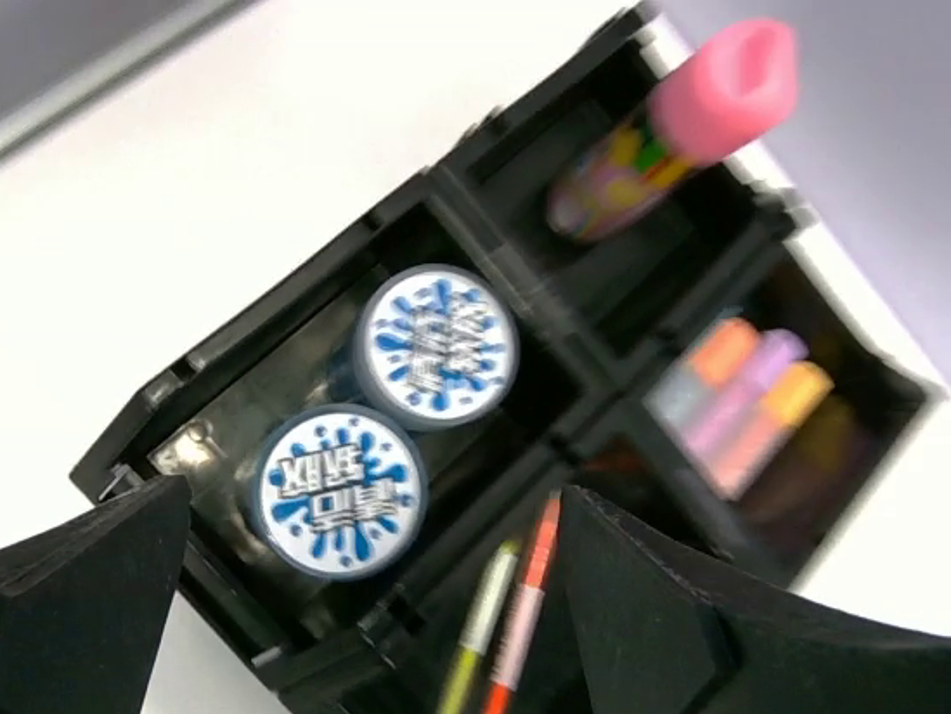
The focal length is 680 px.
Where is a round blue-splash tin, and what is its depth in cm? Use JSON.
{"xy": [340, 477], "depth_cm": 24.6}
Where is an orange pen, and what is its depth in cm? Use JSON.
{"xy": [802, 389], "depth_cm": 38.0}
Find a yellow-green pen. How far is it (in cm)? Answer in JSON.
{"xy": [491, 597], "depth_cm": 32.4}
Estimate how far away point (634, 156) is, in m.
0.298
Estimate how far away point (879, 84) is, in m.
0.354
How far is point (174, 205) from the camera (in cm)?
31.3
